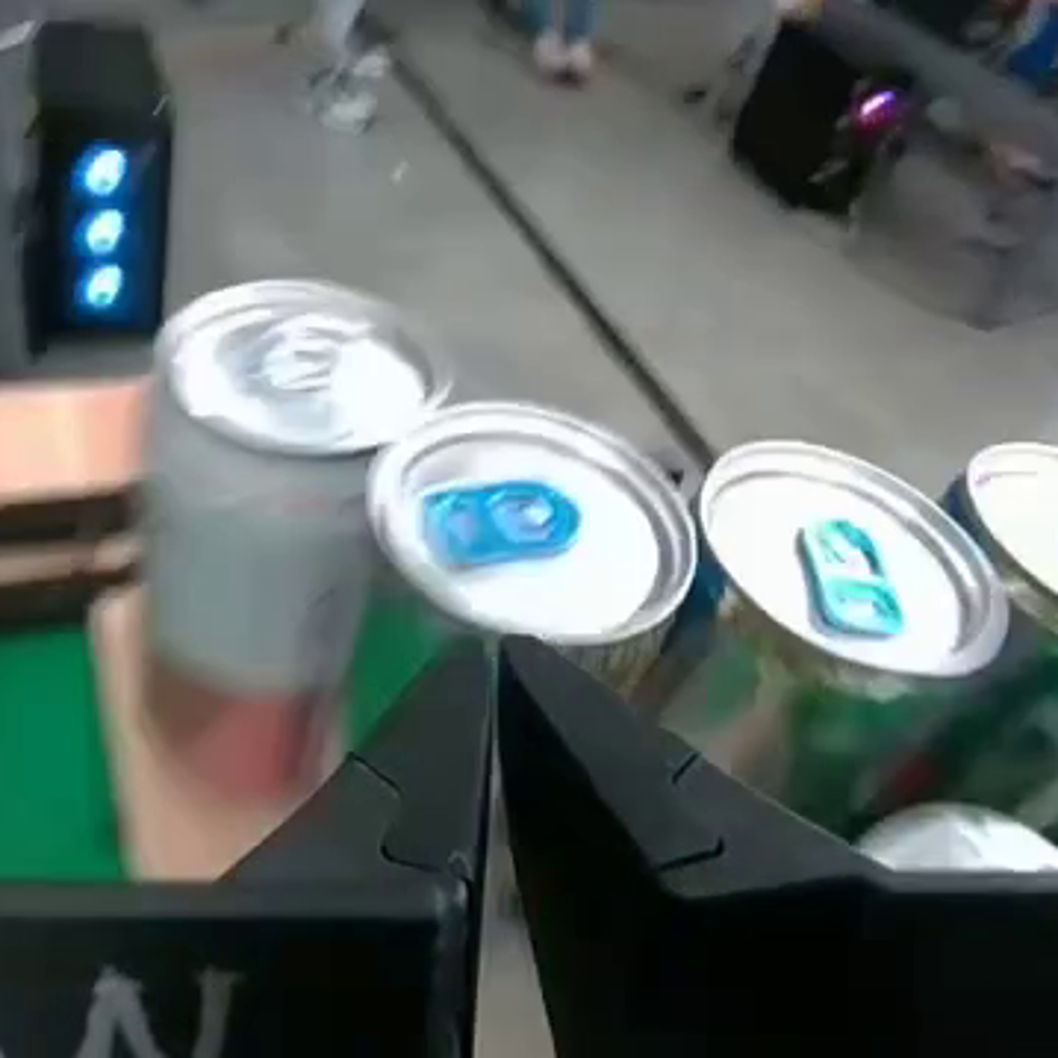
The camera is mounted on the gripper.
What's the green can at (859, 602)'s width? Use inches. Digits only. 2.1
I'd like the distance from the camera to the green can at (859, 602). Use inches. Digits only. 6.7
The green can at (859, 602) from the silver can at (302, 378), distance? Use inches. Digits only. 4.6
What distance separates the silver can at (302, 378) from the camera? Use inches. Digits only. 7.9
